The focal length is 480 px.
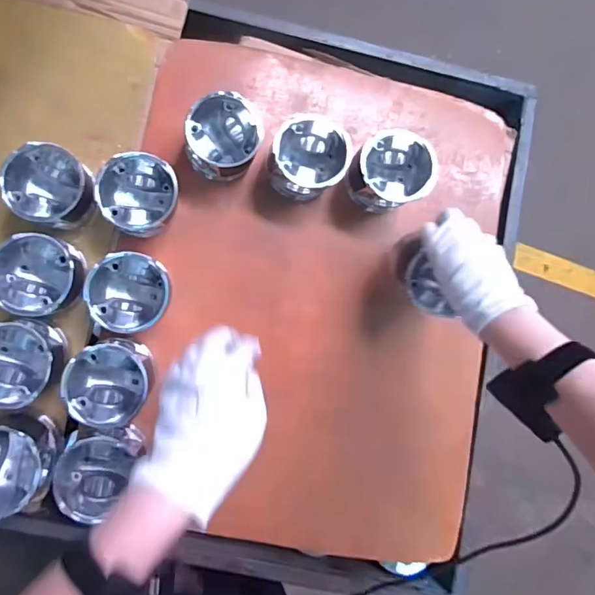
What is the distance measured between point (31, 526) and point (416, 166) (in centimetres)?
65.4

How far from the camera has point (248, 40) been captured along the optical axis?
63.9 centimetres

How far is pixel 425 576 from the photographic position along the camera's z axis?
2.307 ft

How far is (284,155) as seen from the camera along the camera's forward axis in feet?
2.033

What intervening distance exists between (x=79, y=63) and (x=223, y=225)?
0.999 feet

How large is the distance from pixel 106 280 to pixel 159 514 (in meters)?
0.311

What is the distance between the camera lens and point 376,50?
684 mm

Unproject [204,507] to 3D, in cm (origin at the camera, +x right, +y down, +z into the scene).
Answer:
(-7.0, 14.7, 36.1)

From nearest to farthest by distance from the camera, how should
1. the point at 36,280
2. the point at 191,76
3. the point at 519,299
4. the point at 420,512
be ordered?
the point at 519,299 < the point at 36,280 < the point at 191,76 < the point at 420,512

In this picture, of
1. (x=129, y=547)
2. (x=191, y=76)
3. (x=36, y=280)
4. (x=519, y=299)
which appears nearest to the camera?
(x=129, y=547)

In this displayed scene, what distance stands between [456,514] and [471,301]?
0.334 metres

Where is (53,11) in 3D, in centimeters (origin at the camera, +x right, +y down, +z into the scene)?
(-34.7, -40.9, 59.9)

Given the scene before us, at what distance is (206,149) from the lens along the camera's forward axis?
553mm

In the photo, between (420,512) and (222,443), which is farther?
(420,512)

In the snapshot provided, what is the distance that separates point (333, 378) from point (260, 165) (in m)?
0.310

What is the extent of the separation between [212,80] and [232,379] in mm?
439

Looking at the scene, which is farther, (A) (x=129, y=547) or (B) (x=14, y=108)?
(B) (x=14, y=108)

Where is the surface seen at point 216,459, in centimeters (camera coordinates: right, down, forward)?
(-6.5, 12.0, 37.9)

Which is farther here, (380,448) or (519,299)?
(380,448)

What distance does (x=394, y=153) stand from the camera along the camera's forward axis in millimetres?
627

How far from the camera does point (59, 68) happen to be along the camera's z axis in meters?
0.591

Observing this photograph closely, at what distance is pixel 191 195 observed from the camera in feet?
2.032

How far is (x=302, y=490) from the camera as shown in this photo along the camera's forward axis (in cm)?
65.6
